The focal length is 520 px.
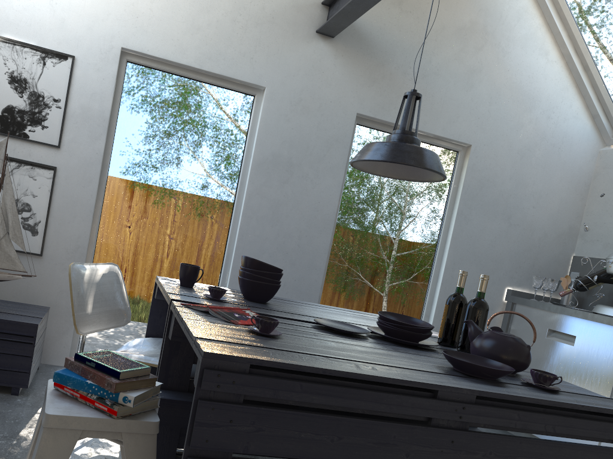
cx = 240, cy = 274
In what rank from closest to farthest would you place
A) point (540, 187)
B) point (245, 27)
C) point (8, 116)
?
point (8, 116), point (245, 27), point (540, 187)

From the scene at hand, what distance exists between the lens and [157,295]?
9.05 feet

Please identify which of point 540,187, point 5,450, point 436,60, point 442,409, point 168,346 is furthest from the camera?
point 540,187

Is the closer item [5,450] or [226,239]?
[5,450]

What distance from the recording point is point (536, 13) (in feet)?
13.2

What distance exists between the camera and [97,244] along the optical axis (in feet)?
11.6

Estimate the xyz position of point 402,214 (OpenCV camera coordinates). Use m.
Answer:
(1.24, -0.46, 4.03)

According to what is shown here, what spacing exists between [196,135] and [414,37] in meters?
1.76

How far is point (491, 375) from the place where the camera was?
1.68 meters

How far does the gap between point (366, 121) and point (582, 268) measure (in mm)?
2161

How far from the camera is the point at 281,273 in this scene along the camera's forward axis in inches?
100

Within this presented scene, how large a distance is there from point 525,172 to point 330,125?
168 cm

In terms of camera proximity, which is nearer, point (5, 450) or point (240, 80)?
point (5, 450)

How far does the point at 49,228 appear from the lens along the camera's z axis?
338cm

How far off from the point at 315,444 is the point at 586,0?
13.5 ft

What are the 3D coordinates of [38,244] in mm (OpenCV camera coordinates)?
(-1305, -189, 3368)

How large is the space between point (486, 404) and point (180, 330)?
1.06 m

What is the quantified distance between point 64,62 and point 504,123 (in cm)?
324

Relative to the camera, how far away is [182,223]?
12.0 ft

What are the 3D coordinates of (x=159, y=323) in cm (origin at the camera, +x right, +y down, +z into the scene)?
(-45, 27, 285)

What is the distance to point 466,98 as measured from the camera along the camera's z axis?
396 cm

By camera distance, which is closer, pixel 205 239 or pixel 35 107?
pixel 35 107

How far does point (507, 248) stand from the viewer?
13.8 feet
